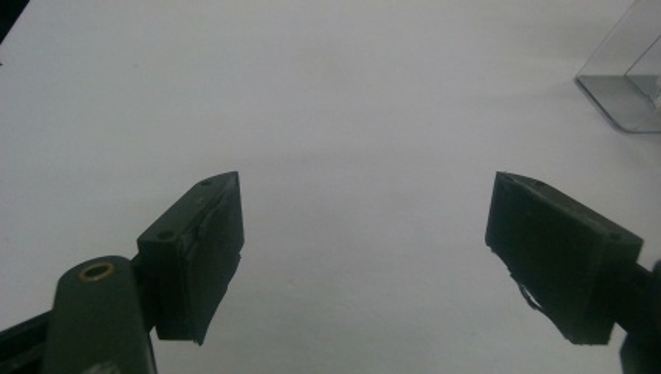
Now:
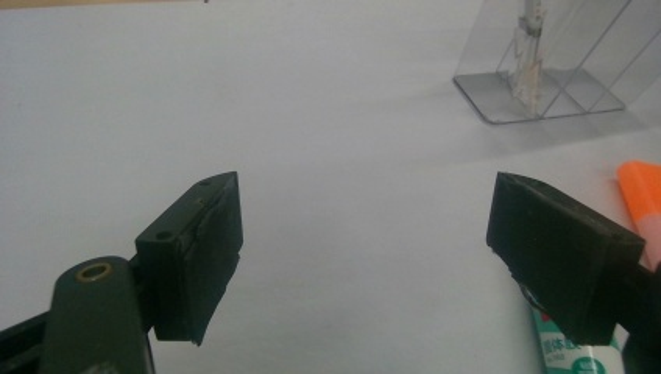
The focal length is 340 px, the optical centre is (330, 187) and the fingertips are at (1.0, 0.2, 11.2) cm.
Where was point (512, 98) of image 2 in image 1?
[651, 107]
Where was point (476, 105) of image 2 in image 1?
[606, 110]
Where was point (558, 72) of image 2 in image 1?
out of view
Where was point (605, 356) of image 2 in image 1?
out of view
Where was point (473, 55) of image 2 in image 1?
[603, 55]
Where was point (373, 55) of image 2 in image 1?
[483, 47]
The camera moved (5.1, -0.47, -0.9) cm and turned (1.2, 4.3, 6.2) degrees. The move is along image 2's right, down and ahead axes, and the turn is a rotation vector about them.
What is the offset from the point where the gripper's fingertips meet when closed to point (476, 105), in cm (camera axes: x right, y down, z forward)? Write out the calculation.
Same point in image 1: (606, 110)
Lens distortion: small
Without the rotation = (606, 110) rotated by (-1.2, -4.3, -6.2) degrees = (556, 95)
Disparity in x = 556 - 476 = 80 px
Pixels from centre = 556 - 330 = 226 px
Depth = (focal length * move right - pixels from centre * move ahead) / disparity = (340 * 5.1 - 226 * (-0.9)) / 80 = (1734 - (-203.4)) / 80 = 1937.4 / 80 = 24.2 cm
Right of the camera = (x - centre x) * depth / focal length = (476 - 330) * 24.2 / 340 = 10.4 cm
Down from the camera = (y - centre y) * depth / focal length = (105 - 187) * 24.2 / 340 = -5.8 cm
From the fingertips = (right, down, depth) - fingertips = (10.4, -5.8, 24.2) - (1.0, 0.2, 11.2) = (9.4, -6.0, 13.0) cm
Would closing now pinch that exact spot? no
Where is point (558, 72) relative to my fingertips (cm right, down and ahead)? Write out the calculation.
Same point in image 1: out of view, so can't triangulate
Depth by eye ~ 20.7 cm
Right of the camera ~ 14.1 cm
Down from the camera ~ -7.1 cm
From the fingertips = (right, down, depth) - fingertips = (14.1, -7.1, 20.7) - (1.0, 0.2, 11.2) = (13.1, -7.3, 9.5) cm
Would closing now pinch that exact spot? no
